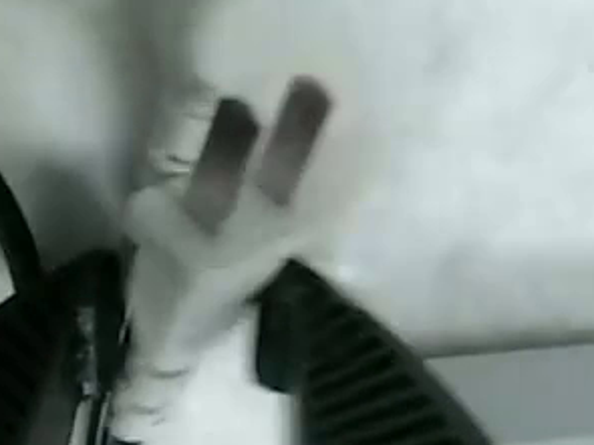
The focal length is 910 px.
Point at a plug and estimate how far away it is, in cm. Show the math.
Pixel: (216, 238)
Edges: (139, 194), (255, 291)
Size in the image = √((255 − 139)² + (291 − 194)²) = 151 px
Actual size ≈ 1.8 cm
Distance = focal length × actual size / size in the image = 910 × 1.8 / 151 = 10.8 cm
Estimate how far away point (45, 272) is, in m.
0.118
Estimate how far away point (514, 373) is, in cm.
12.8
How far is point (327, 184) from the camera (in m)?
0.113
